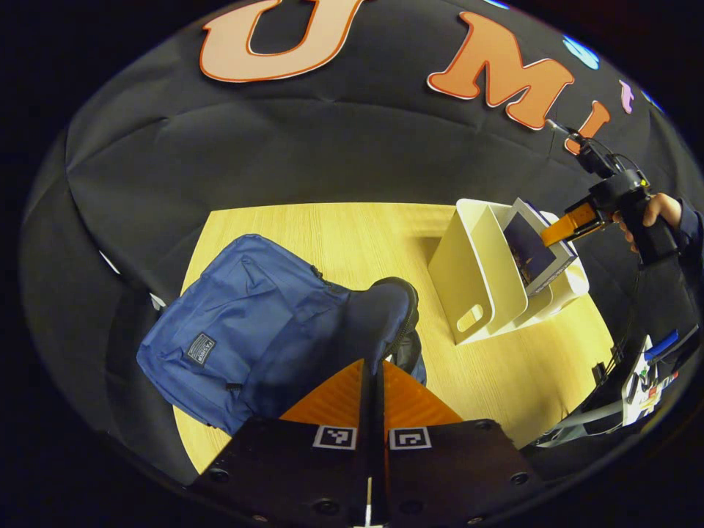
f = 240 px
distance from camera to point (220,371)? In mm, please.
249 millimeters
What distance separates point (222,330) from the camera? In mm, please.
282 millimeters
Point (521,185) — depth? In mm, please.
588 millimeters
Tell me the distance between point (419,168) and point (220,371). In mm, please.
618 millimeters
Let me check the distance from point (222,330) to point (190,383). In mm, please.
104 millimeters
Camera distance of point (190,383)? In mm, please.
213 millimeters
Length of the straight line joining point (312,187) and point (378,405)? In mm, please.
560 millimeters
